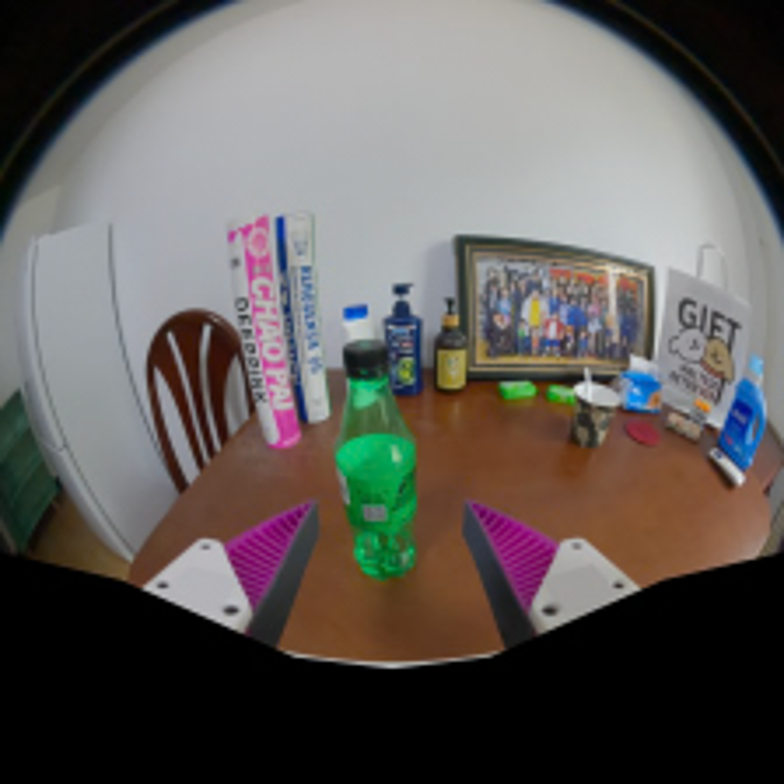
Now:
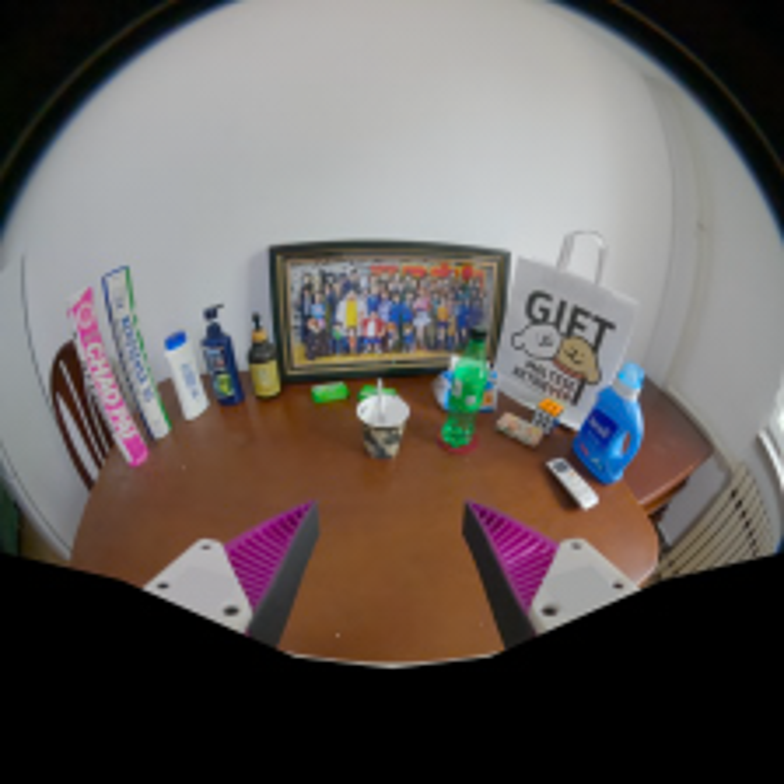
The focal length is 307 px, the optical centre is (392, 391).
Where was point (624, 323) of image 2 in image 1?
[746, 324]
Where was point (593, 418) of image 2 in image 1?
[735, 409]
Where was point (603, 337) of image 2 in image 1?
[734, 337]
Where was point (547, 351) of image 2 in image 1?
[696, 354]
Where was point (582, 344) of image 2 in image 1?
[721, 345]
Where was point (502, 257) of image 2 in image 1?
[649, 271]
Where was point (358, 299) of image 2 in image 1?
[541, 299]
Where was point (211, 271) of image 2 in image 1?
[386, 256]
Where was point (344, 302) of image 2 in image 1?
[529, 301]
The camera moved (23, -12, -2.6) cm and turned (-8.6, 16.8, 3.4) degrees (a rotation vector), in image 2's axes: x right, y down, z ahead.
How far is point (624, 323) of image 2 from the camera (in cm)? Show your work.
In image 1: (746, 324)
Lens distortion: too large to triangulate
Depth by eye: about 48.4 cm
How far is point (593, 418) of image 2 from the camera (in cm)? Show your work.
In image 1: (735, 409)
Lens distortion: too large to triangulate
Depth by eye: about 53.7 cm
